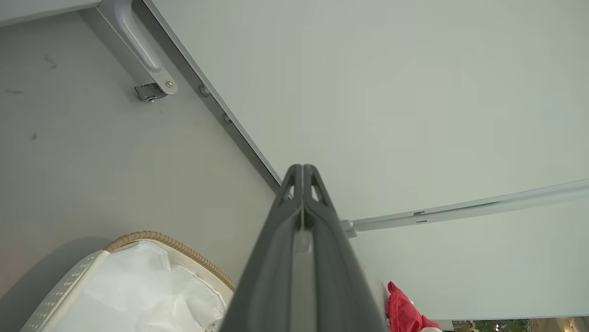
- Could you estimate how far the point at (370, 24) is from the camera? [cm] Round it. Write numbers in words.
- Forty-six centimetres
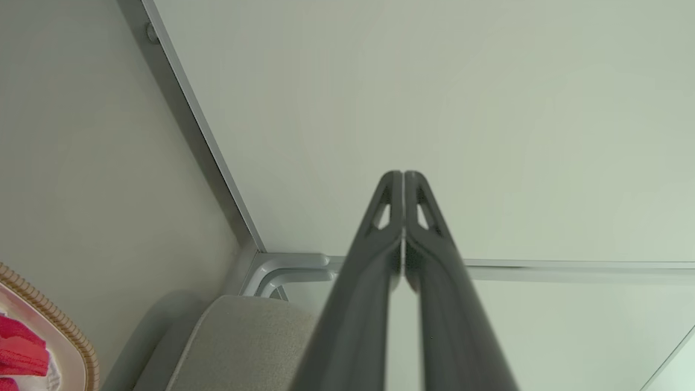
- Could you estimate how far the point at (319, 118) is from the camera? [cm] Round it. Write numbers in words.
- Sixty-five centimetres
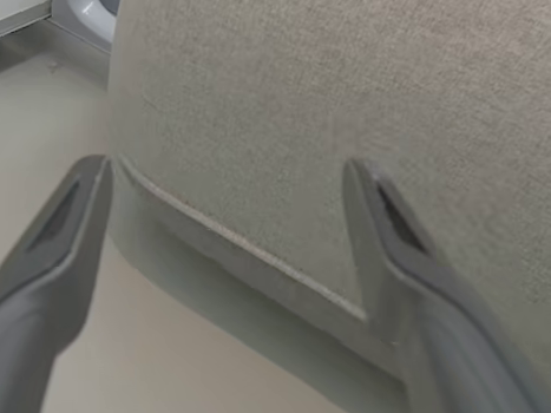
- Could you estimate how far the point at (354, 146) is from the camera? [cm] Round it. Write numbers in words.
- Thirty centimetres
